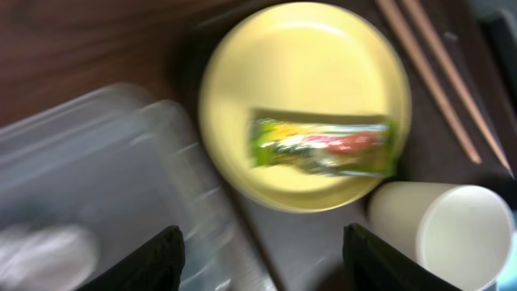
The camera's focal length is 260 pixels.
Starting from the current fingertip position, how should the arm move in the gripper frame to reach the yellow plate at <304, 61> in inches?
You'd move 1.6 inches right, 1.4 inches up and 7.4 inches forward.
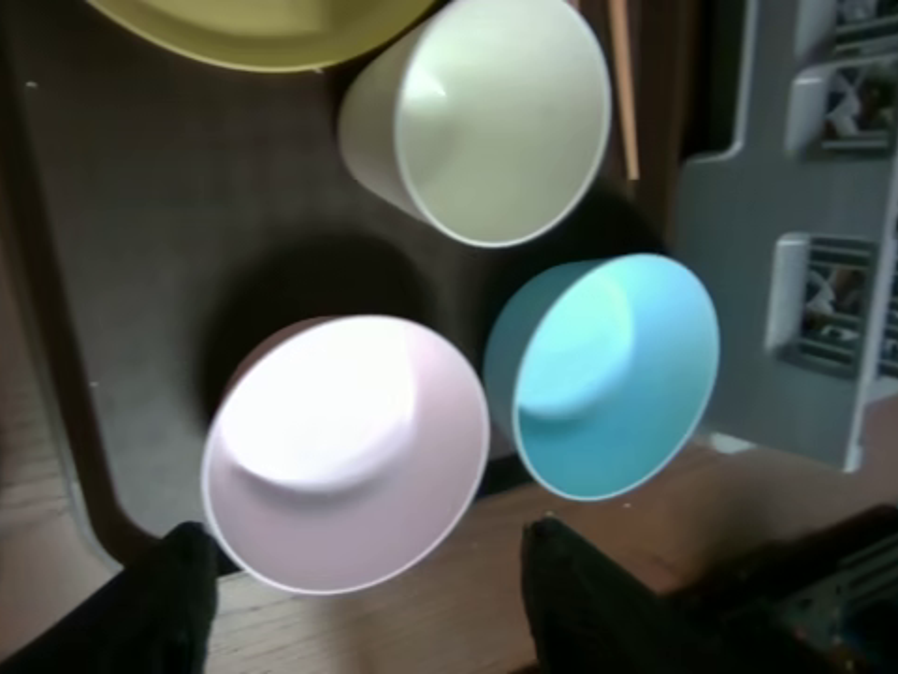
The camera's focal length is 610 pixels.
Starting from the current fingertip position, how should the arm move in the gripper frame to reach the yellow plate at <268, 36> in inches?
You'd move 1.4 inches left, 2.9 inches up and 7.2 inches forward.
